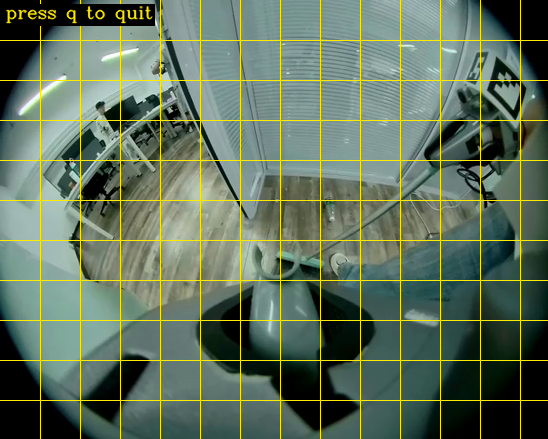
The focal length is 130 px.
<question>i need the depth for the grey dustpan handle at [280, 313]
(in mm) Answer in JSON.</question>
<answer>{"estimate_mm": 68}</answer>
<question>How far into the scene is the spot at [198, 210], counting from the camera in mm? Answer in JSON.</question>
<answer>{"estimate_mm": 1001}</answer>
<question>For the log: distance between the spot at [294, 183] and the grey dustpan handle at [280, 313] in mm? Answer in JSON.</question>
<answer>{"estimate_mm": 1049}</answer>
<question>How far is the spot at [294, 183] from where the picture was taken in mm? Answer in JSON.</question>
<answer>{"estimate_mm": 1046}</answer>
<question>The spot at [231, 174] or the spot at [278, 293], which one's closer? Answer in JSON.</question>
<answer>{"estimate": "spot at [278, 293]"}</answer>
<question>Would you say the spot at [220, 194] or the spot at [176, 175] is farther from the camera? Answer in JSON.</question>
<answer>{"estimate": "spot at [176, 175]"}</answer>
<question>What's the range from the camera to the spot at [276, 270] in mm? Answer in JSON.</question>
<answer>{"estimate_mm": 706}</answer>
